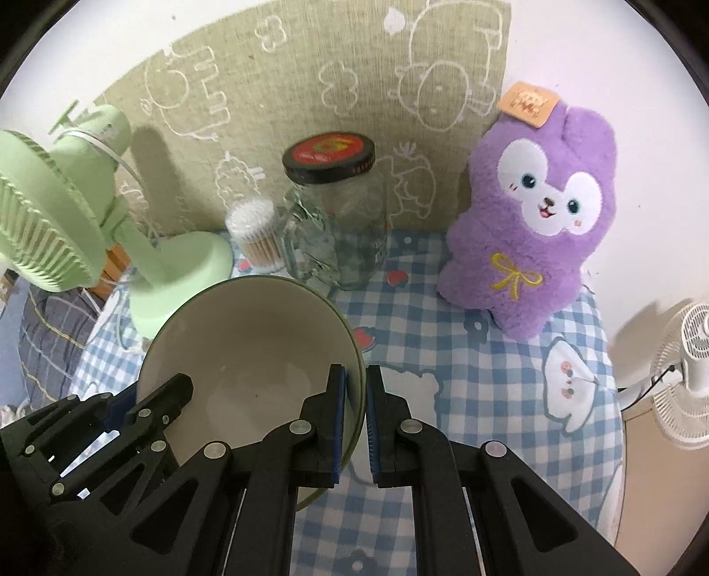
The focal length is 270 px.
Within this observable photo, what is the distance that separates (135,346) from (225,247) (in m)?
0.18

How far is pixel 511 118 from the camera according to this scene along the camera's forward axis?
146 millimetres

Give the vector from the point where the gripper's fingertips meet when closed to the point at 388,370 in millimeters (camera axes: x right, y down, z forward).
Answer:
(29, 20, 97)

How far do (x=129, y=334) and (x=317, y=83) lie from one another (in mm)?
368

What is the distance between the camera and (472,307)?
0.24 m

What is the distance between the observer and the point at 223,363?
161 mm

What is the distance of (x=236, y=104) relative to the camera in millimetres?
202

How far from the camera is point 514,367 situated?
21.2 centimetres

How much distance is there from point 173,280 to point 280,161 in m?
0.19

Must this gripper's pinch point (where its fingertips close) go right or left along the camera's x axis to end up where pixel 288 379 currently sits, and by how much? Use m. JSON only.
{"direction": "left", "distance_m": 0.041}

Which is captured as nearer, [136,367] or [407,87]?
[407,87]

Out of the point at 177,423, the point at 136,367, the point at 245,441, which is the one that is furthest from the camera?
the point at 136,367

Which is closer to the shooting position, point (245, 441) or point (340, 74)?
point (245, 441)

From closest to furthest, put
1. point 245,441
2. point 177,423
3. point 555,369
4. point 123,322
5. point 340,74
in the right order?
point 177,423
point 245,441
point 340,74
point 555,369
point 123,322

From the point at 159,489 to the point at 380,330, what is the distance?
218 mm

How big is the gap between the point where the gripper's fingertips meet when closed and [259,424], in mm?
76

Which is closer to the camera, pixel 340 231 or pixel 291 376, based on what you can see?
pixel 291 376

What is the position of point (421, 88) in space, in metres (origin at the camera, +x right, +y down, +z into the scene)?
(0.059, -0.184, 0.174)

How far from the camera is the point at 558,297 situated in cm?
17.9

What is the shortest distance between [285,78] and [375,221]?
16.4 cm

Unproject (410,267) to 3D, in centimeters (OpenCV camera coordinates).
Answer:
(6.2, -3.9, 28.5)

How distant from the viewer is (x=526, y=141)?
143mm

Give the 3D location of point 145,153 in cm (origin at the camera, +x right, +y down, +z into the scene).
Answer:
(-28.0, -20.4, 24.5)

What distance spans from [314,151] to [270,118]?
0.10 meters

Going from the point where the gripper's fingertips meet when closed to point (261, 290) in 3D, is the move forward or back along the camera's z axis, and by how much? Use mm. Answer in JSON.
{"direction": "forward", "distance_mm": 19}

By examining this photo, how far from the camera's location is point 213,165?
26.7 cm

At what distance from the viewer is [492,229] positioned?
0.18 metres
